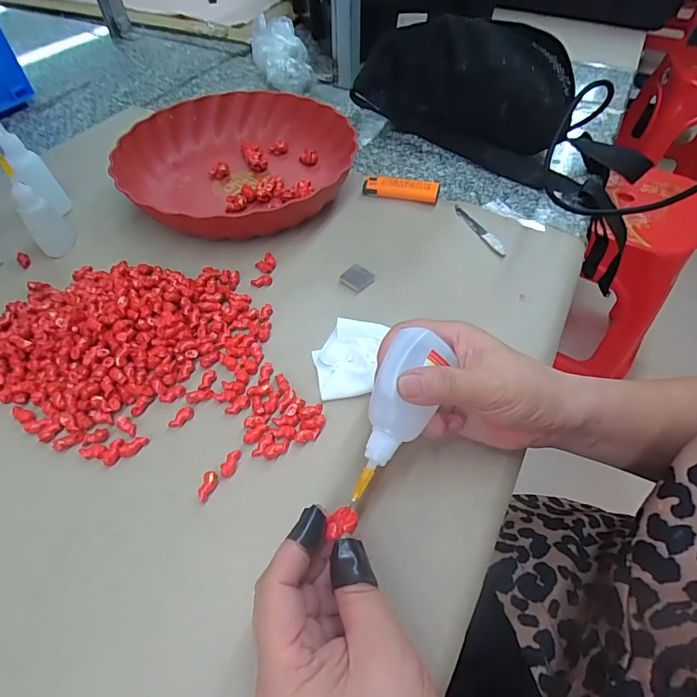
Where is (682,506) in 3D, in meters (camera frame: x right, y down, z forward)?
(0.171, 0.081, 0.218)

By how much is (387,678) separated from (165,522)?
160mm

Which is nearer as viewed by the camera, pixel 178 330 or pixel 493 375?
pixel 493 375

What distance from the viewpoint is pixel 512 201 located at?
1.502ft

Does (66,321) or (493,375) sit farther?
(66,321)

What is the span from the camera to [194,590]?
0.780ft

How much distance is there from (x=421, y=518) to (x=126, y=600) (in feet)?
0.568

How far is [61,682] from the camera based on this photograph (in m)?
0.214

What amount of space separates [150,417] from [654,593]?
0.314 m

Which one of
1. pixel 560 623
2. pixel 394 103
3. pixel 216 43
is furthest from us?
pixel 216 43

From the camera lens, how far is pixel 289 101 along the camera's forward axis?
0.519 metres

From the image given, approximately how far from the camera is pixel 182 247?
1.373 feet

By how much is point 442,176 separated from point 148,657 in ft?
1.625

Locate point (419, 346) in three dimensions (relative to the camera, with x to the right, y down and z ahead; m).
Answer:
(0.041, -0.001, 0.244)

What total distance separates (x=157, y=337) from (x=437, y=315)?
232mm

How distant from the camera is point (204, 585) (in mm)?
239

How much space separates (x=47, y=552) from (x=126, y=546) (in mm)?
46

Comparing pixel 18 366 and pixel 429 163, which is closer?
pixel 18 366

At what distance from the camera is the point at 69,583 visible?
24.2 cm

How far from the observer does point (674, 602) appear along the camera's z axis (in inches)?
7.83

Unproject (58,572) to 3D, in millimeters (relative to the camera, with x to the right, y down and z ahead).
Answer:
(-168, 130, 246)

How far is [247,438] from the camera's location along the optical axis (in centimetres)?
28.7

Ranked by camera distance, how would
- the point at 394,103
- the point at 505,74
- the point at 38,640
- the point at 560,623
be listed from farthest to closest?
the point at 394,103
the point at 505,74
the point at 560,623
the point at 38,640
